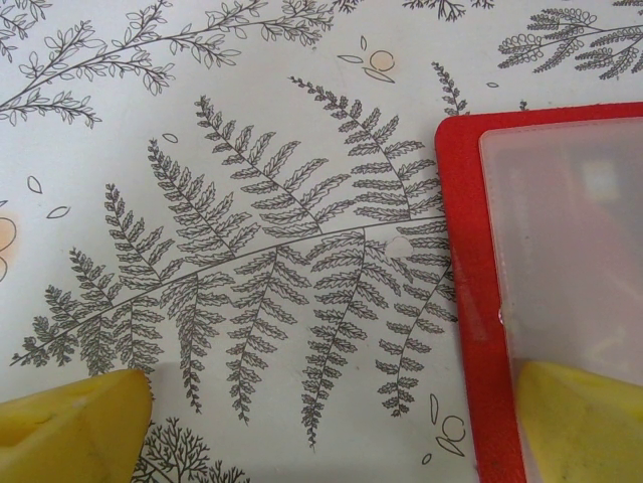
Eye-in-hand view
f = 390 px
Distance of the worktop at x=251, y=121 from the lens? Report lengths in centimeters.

11.7 cm.

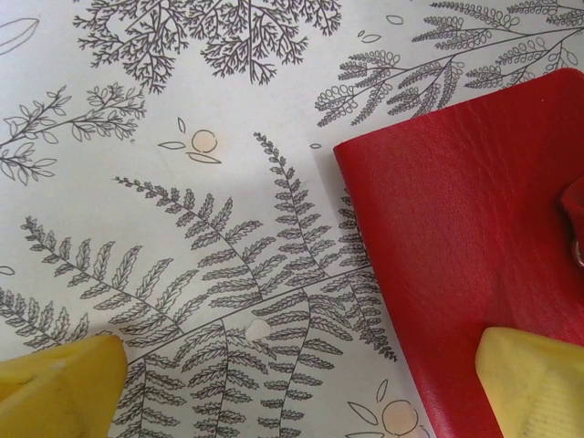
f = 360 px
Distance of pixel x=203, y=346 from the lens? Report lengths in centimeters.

10.2 cm.

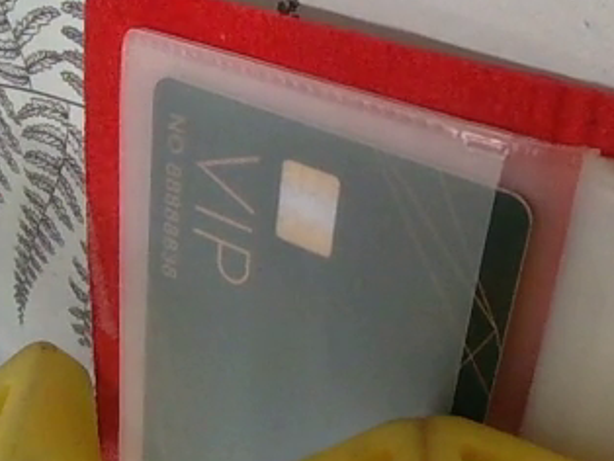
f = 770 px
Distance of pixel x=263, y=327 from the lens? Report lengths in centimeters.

10.9 cm.

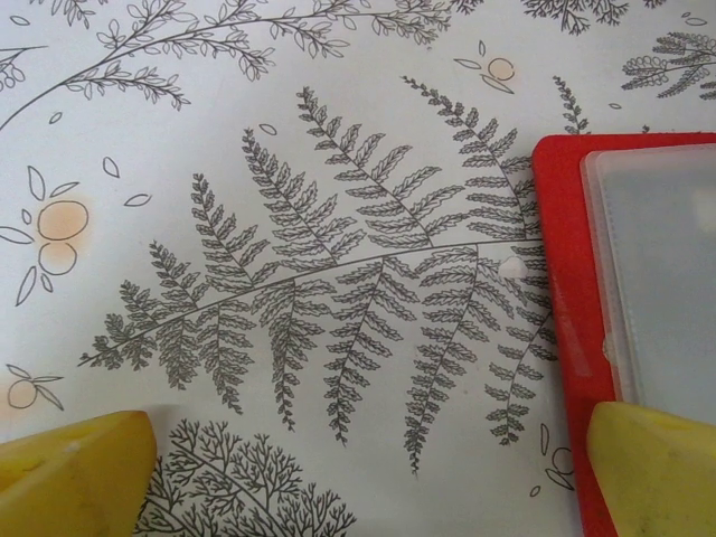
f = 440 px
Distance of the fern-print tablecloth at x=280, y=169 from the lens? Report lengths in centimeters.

11.6 cm.

